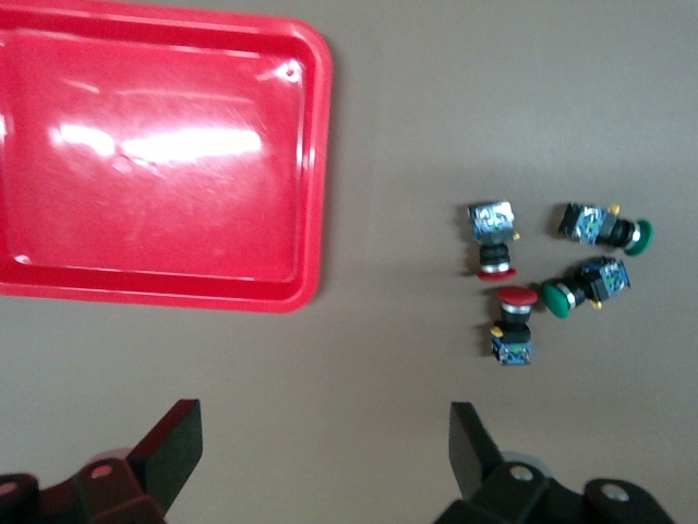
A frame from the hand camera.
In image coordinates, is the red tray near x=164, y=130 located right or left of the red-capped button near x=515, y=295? left
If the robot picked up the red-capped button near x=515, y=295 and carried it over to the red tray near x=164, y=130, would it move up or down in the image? up
